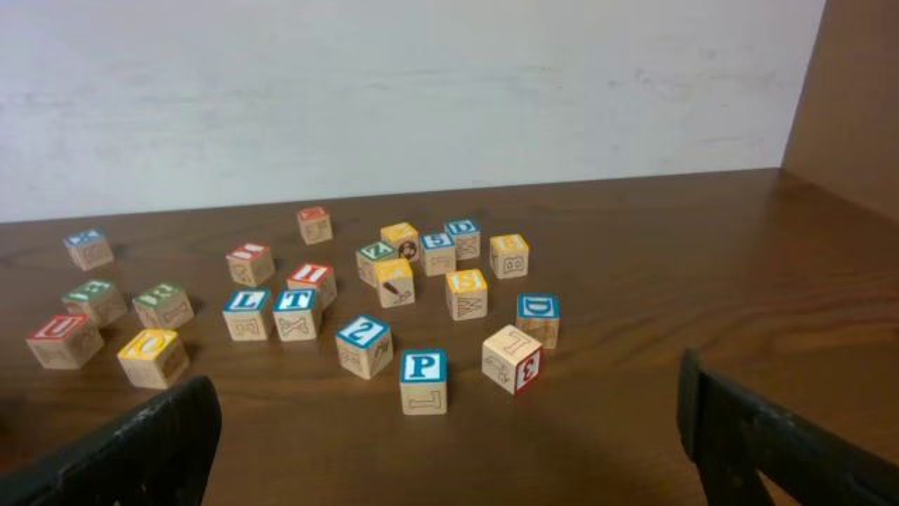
<question>Which direction, left or right, must x grow across the image so that the pale wooden cube at pixel (155, 360) gets a larger x than the yellow-faced cube at pixel (467, 283)?</question>
<answer>left</answer>
<question>When the yellow-faced cube at pixel (467, 283) and the pale wooden cube at pixel (155, 360) are slid together sideways, which edge of the pale wooden cube at pixel (155, 360) makes contact, left or right?</question>
<answer>right</answer>
